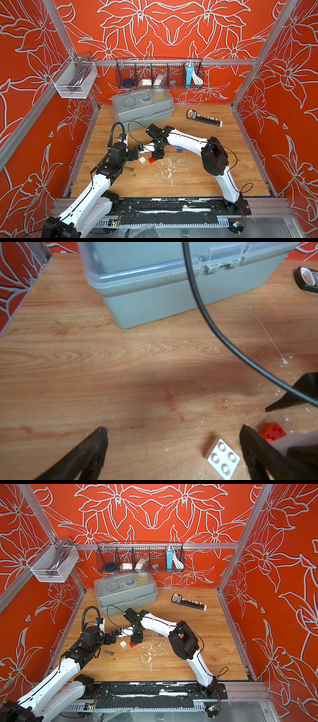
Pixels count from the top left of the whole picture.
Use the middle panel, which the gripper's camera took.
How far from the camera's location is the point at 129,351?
10.62 inches

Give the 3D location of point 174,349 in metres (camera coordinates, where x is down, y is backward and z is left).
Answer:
(-0.022, -0.269, -0.034)

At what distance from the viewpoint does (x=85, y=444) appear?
0.082 meters

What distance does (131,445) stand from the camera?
7.91 inches

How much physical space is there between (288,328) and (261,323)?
0.064 metres

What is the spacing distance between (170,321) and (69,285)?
281 millimetres

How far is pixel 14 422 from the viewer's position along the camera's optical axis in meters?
0.223

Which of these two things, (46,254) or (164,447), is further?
(46,254)

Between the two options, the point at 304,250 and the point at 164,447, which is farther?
the point at 304,250

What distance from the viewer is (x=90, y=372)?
0.834 ft

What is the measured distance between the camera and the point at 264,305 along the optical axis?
0.319 m

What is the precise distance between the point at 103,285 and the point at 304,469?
0.260m

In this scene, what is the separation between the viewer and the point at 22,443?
210mm

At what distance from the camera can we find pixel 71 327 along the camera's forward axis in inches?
11.84

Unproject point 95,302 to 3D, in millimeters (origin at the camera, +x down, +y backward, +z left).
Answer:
(-132, -333, 150)

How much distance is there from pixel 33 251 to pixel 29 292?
7.47 inches
